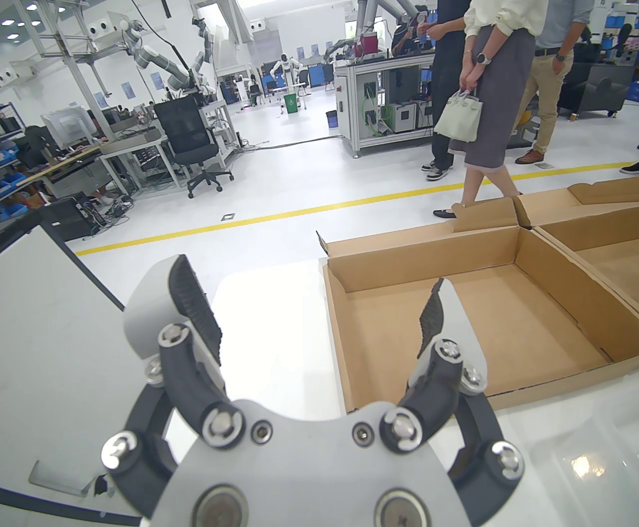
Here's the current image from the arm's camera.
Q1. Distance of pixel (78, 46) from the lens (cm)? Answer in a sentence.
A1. From the viewpoint of this photo, pixel (78, 46) is 284.8 centimetres away.

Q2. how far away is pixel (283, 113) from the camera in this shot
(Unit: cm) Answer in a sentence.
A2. The camera sees pixel (283, 113) at a depth of 594.4 centimetres.

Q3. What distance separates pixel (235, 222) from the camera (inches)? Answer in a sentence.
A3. Pixel (235, 222) lies at roughly 87.8 inches from the camera.

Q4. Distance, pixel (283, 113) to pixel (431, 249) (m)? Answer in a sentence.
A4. The 3D distance between pixel (283, 113) and pixel (431, 249) comes to 6.864 metres.

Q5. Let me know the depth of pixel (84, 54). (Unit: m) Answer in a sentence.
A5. Looking through the camera, pixel (84, 54) is about 2.816 metres away.

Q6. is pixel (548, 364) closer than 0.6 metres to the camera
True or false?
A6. True.

